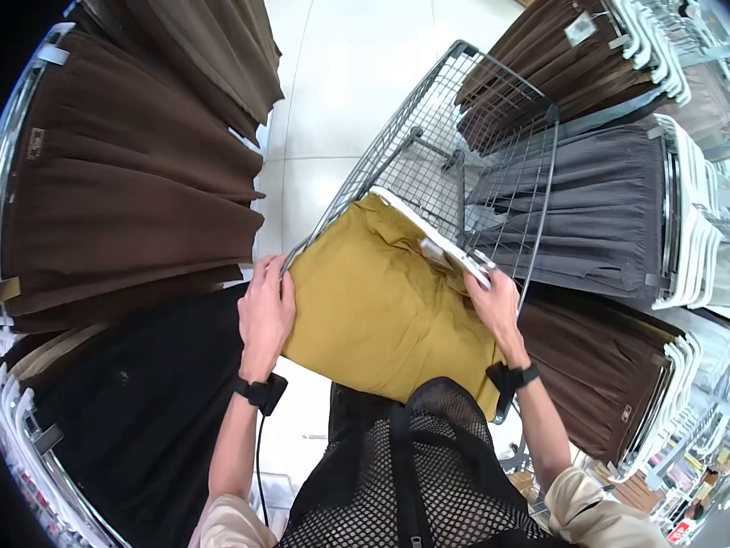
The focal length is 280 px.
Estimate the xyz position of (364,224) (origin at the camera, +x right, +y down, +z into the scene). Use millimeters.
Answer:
(-1, -104, 581)

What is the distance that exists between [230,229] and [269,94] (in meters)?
0.546

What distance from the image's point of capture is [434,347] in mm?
426

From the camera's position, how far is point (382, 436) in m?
0.345

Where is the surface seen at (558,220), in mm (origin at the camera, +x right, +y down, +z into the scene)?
(464, -137, 554)

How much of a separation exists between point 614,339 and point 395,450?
21.56 inches

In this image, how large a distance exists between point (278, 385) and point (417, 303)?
0.261 meters

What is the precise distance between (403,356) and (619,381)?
1.647 ft

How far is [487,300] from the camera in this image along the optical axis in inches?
16.31

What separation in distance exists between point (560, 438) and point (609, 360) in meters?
0.293

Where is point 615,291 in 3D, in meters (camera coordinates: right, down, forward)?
(0.466, 0.027, 0.370)

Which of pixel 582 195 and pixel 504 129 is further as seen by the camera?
pixel 504 129

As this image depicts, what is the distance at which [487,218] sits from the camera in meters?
0.832

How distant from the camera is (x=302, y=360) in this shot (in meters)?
0.395

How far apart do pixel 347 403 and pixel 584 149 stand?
0.770m

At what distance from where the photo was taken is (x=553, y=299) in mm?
654

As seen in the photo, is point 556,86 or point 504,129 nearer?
point 556,86

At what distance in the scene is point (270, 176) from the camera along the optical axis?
1234 millimetres

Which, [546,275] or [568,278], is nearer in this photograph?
[568,278]

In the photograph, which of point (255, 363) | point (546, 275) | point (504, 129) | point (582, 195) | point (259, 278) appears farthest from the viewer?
point (504, 129)

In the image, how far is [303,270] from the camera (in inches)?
17.50

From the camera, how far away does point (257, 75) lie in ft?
2.041

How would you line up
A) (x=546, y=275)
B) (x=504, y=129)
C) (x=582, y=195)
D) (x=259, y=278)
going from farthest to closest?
(x=504, y=129), (x=546, y=275), (x=582, y=195), (x=259, y=278)
